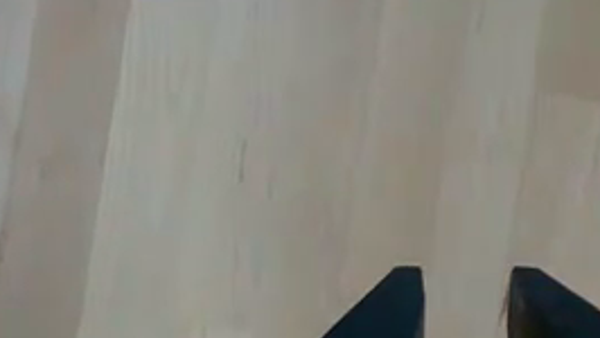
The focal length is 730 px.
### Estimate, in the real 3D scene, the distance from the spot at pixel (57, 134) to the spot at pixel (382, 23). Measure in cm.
19 centimetres

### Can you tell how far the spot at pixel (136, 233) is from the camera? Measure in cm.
42 centimetres

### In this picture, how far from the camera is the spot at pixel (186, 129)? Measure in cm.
42 centimetres

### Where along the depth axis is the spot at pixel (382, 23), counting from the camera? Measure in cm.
42 centimetres

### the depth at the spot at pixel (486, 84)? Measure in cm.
42 centimetres

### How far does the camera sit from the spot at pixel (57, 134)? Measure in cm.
42 centimetres

